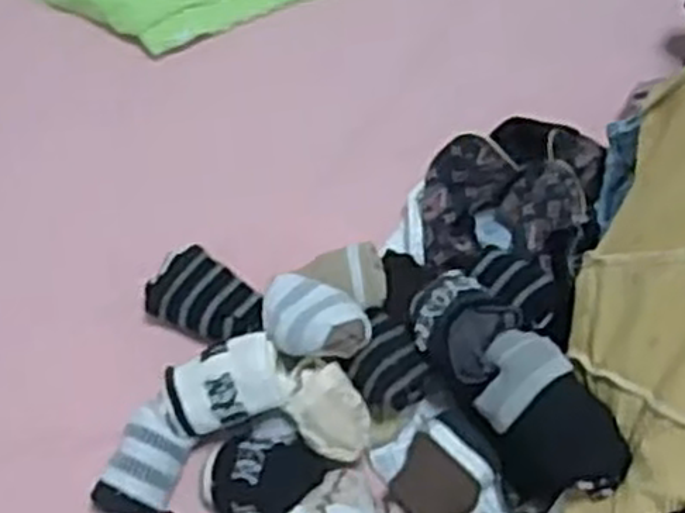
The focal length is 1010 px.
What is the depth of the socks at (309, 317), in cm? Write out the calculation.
Edges: (262, 320), (369, 320)
Physical span ~ 7.8 cm
Apparent span = 369 - 262 = 107 px
Depth = focal length * physical span / apparent span = 1010 * 7.8 / 107 = 73.6 cm
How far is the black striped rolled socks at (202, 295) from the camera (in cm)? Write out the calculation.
Edges: (167, 261), (259, 330)
Physical span ~ 9.2 cm
Apparent span = sqrt((259 - 167)**2 + (330 - 261)**2) = 115 px
Depth = focal length * physical span / apparent span = 1010 * 9.2 / 115 = 80.8 cm
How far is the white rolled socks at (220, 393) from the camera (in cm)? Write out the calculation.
Edges: (173, 411), (286, 365)
Physical span ~ 9.0 cm
Apparent span = sqrt((286 - 173)**2 + (411 - 365)**2) = 122 px
Depth = focal length * physical span / apparent span = 1010 * 9.0 / 122 = 74.5 cm
